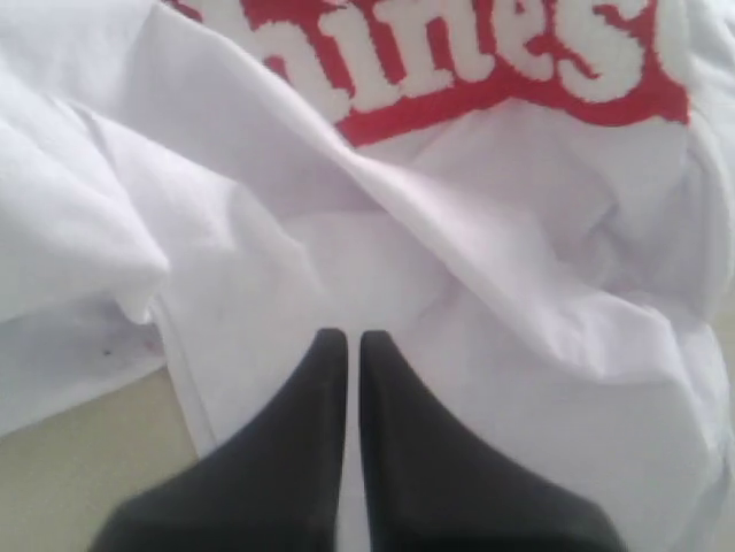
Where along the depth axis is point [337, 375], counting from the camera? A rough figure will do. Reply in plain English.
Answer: Measured from the camera, point [337, 375] is 4 inches away.
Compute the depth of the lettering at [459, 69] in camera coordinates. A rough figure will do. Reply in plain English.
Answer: Along the camera's viewing axis, the lettering at [459, 69] is 10 inches out.
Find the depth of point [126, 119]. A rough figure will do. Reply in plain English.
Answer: From where the picture was taken, point [126, 119] is about 8 inches away.
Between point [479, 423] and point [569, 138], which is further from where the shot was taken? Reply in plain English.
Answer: Out of point [569, 138] and point [479, 423], the one further from the camera is point [569, 138].
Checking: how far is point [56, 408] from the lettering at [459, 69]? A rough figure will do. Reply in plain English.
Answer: A string stretched from point [56, 408] to the lettering at [459, 69] would measure 8 inches.
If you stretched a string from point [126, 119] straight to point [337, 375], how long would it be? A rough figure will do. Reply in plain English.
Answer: Going straight from point [126, 119] to point [337, 375] covers 6 inches.
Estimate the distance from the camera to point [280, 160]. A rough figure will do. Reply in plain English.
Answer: The distance between the lens and point [280, 160] is 8 inches.
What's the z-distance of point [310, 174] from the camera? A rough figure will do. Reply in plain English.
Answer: By my estimate, point [310, 174] is 9 inches from the camera.
